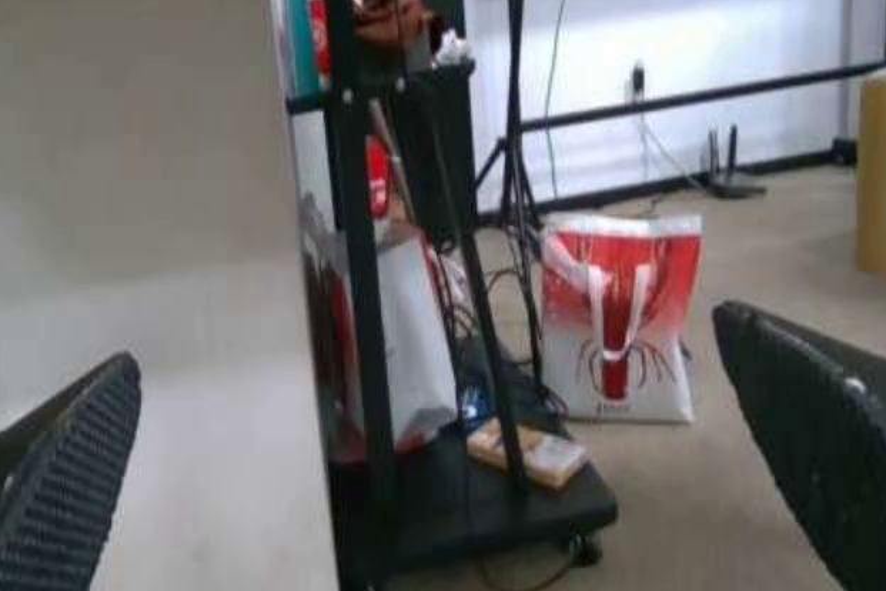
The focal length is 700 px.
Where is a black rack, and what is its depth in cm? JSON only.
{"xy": [423, 508], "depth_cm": 108.7}
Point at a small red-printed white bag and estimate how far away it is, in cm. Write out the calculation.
Location: (618, 273)
Opposite edges: (544, 319), (684, 319)
Apparent span = 684 - 544 = 140 px
True span: about 25.9 cm
Depth = focal length * true span / apparent span = 700 * 25.9 / 140 = 129.5 cm
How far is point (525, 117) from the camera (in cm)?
295.8
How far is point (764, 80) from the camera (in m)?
2.840
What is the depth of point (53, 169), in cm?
80.5
